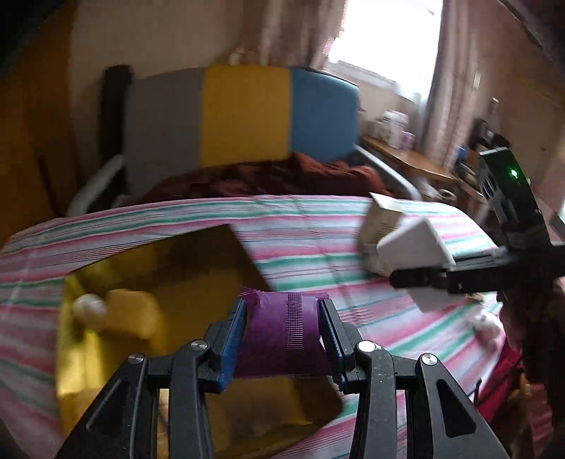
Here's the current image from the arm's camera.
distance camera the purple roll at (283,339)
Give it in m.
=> approx. 0.095 metres
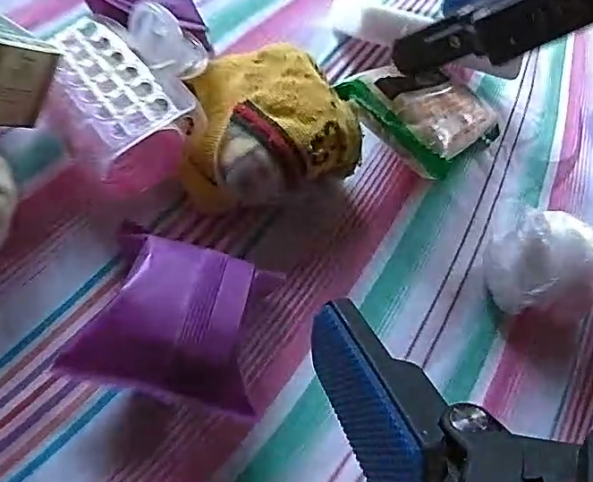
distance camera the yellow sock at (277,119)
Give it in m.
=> approx. 0.184 metres
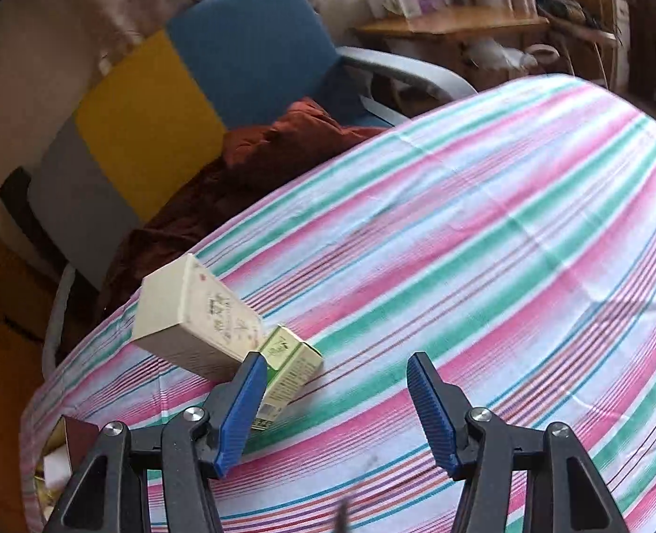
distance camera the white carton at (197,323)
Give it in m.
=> approx. 0.153 metres
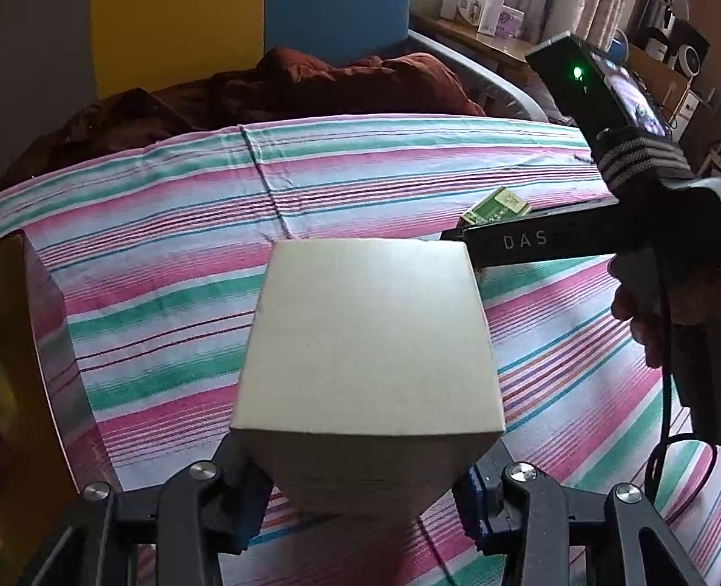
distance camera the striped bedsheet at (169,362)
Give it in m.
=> approx. 0.165 metres
